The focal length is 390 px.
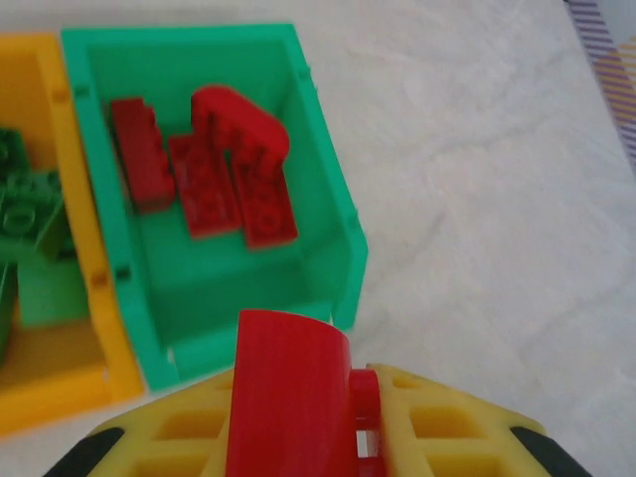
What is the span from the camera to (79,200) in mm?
168

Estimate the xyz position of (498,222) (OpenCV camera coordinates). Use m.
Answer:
(0.159, -0.015, 0.331)

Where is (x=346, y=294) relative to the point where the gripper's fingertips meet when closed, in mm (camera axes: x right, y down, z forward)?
(19, -4, 132)

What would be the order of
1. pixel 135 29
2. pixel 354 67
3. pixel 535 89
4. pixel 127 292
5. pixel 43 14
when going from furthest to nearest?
pixel 535 89, pixel 354 67, pixel 43 14, pixel 135 29, pixel 127 292

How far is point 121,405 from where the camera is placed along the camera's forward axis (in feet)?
0.733

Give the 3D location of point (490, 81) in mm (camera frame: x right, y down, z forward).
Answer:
(169, -150, 368)

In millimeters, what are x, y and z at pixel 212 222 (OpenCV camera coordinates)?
(-62, -11, 241)

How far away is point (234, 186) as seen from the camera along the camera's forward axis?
0.817ft

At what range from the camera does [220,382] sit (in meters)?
0.079

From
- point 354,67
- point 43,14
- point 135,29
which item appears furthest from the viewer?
point 354,67

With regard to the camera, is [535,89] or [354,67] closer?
[354,67]

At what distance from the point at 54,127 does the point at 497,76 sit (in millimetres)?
371

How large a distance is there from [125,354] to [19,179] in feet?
0.370

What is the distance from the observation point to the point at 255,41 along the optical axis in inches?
8.64

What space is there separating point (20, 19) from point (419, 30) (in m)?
0.314

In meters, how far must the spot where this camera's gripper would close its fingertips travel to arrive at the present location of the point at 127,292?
0.110

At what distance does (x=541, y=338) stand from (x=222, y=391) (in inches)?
12.59

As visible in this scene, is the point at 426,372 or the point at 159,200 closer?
the point at 159,200

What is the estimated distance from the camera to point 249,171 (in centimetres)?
24.8

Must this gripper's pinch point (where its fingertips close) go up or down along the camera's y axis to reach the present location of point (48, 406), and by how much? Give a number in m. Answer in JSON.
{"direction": "down", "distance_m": 0.046}

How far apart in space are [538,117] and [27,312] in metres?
0.433

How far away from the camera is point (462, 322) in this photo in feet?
0.981

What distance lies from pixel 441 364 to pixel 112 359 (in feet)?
0.717

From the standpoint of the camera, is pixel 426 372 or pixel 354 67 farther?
pixel 354 67

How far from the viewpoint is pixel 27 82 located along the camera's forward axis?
202mm

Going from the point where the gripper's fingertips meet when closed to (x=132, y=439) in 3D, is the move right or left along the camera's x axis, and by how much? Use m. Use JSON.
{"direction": "left", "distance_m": 0.028}

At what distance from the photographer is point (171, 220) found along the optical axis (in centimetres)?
25.2
